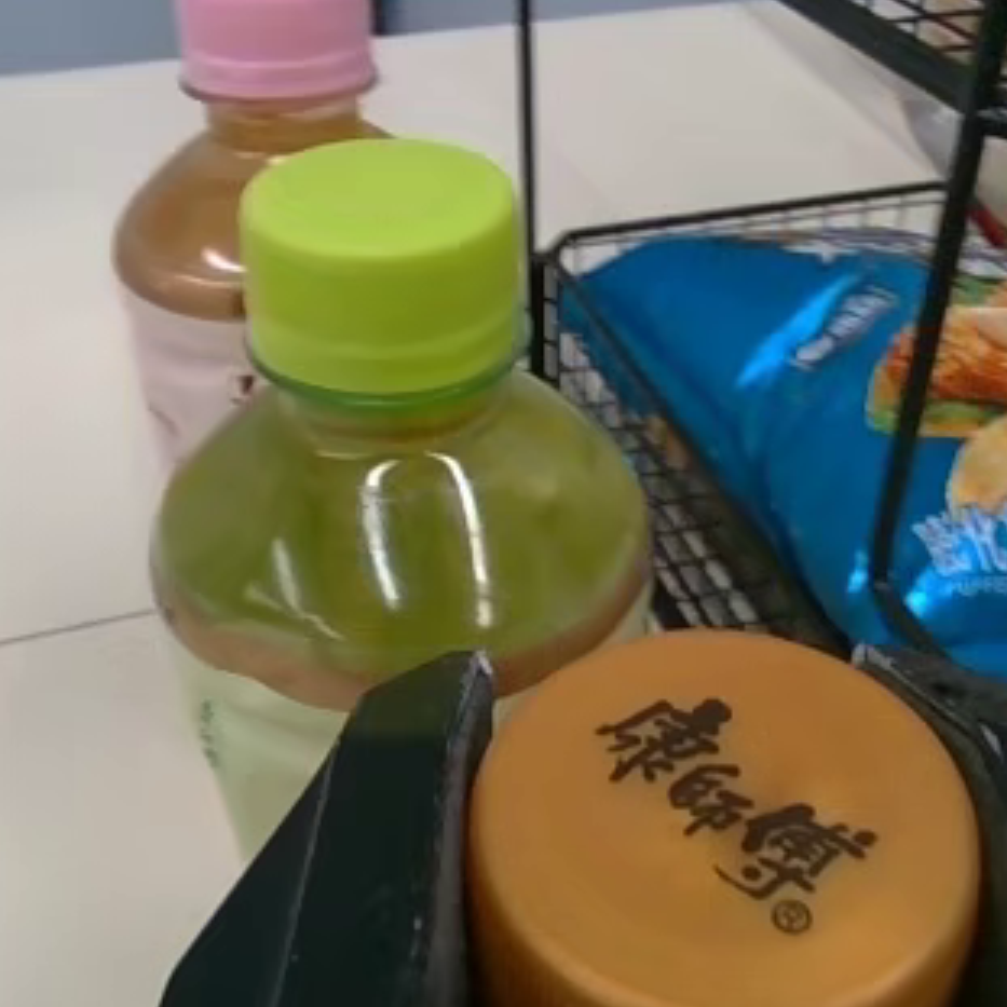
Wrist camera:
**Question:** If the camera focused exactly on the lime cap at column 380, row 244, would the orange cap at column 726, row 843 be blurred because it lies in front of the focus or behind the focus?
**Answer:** In front of the focus

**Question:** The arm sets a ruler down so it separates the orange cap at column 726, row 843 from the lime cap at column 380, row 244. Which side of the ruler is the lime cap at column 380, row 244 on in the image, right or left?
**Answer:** Left

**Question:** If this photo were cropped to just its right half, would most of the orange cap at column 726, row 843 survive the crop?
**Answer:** Yes

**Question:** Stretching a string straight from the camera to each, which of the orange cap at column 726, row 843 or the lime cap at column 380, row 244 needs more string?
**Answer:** The lime cap

